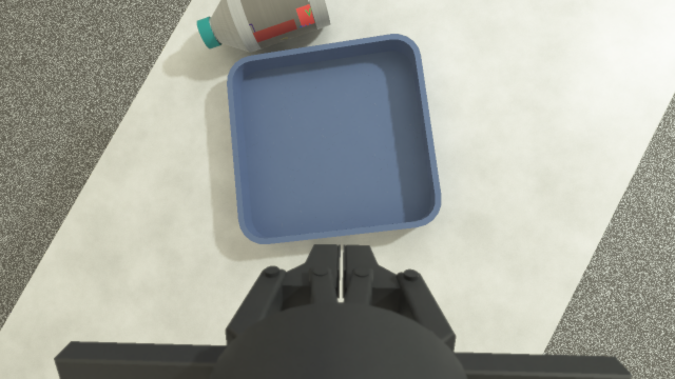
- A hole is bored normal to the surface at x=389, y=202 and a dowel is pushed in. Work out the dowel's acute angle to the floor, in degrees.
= 90
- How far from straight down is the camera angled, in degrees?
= 8
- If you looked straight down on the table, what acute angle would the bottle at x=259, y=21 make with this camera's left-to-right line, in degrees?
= 17
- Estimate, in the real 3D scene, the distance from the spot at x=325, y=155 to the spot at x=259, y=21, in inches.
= 6
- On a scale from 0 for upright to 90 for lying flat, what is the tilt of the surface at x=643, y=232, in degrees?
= 90
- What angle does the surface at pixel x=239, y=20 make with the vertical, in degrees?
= 58
